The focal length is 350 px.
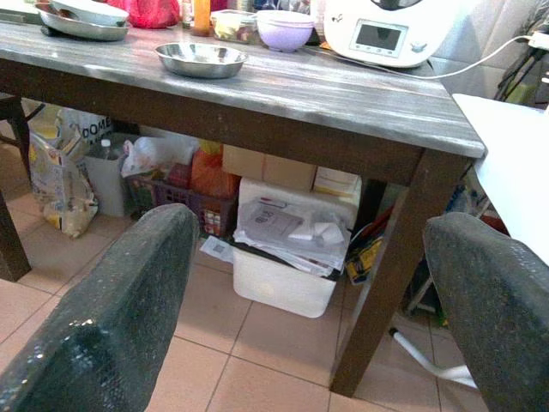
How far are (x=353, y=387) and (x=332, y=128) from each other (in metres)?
0.68

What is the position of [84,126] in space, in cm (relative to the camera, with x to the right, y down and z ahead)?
(-68.8, -26.5, 123.5)

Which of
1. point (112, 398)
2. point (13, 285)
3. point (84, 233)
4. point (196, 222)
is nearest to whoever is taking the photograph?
point (112, 398)

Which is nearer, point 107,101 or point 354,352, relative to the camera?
point 107,101

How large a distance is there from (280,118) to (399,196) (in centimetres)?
24.5

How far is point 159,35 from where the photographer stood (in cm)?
83.8

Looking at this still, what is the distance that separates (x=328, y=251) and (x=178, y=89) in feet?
1.97

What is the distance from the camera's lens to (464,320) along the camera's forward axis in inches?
3.23

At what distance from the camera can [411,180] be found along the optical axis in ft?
1.77

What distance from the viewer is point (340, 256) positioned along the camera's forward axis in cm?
94.3

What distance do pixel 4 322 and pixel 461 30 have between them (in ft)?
4.92

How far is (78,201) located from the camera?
1.21 metres

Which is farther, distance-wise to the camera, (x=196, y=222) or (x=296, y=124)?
(x=296, y=124)

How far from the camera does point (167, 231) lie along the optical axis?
81 mm

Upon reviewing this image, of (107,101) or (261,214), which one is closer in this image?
(107,101)

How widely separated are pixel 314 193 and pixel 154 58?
639mm

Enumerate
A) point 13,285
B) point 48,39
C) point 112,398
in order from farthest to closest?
1. point 13,285
2. point 48,39
3. point 112,398

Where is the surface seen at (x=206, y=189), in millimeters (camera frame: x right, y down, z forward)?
(-248, -41, 1224)

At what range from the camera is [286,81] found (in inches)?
24.18

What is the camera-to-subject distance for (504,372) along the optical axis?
68 millimetres

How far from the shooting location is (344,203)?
1103 mm

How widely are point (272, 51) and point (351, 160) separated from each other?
448 mm

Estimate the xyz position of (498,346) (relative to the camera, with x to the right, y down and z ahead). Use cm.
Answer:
(4.5, 2.9, 7.0)
